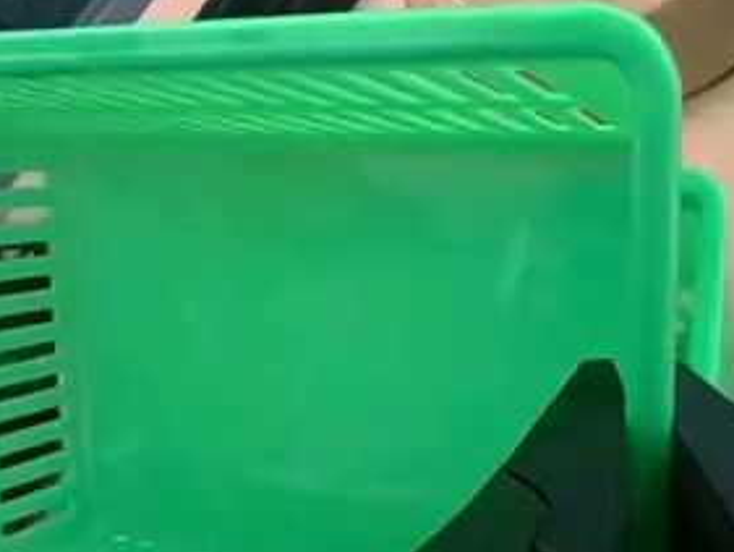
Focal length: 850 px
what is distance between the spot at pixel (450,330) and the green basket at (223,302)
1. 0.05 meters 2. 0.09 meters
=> 1
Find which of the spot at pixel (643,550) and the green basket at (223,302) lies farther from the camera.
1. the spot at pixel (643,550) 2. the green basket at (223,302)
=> 2
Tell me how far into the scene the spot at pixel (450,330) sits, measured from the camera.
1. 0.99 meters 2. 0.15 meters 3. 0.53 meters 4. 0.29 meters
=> 2
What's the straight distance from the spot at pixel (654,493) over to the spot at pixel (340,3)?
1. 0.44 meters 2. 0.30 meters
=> 2
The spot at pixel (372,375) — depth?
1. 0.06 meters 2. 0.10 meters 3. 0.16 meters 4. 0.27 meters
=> 3
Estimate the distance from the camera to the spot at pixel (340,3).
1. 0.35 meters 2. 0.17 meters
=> 1
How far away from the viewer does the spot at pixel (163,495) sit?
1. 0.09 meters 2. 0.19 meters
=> 2
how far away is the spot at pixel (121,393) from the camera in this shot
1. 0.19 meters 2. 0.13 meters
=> 1
